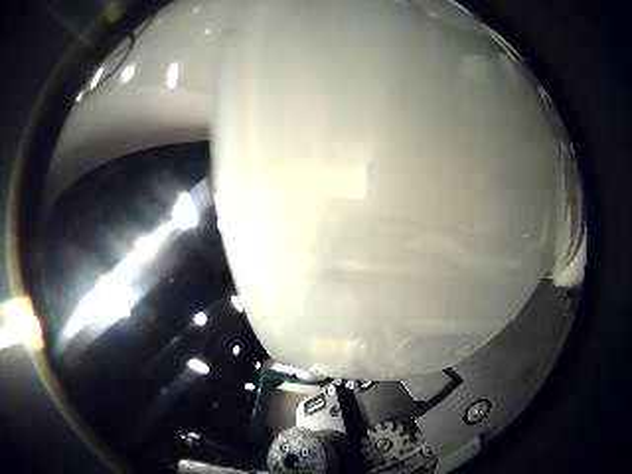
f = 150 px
So how far away from us is point x=202, y=143 in this picture in metres?
Answer:
It's roughly 2.42 m from the lens.
Say the depth of point x=222, y=289. (Unit: metres)
Answer:
Close to 3.01 m.
Checking: how far is point x=198, y=182 from my camera right now in metres?
Answer:
Looks like 2.50 m.
hey which is further back, point x=204, y=147 or point x=236, y=305
Answer:
Farther: point x=236, y=305
Give me the depth of point x=200, y=241. (Unit: metres)
Answer:
It's about 2.56 m away.
